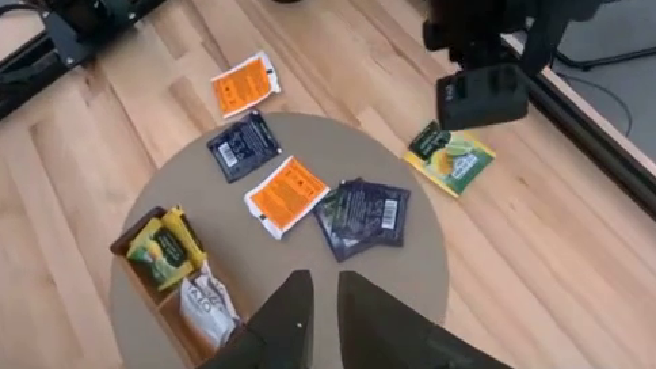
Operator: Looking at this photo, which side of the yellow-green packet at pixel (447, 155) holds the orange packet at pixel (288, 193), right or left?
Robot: Left
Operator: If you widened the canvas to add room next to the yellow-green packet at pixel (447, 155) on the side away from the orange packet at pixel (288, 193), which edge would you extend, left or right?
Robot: Right
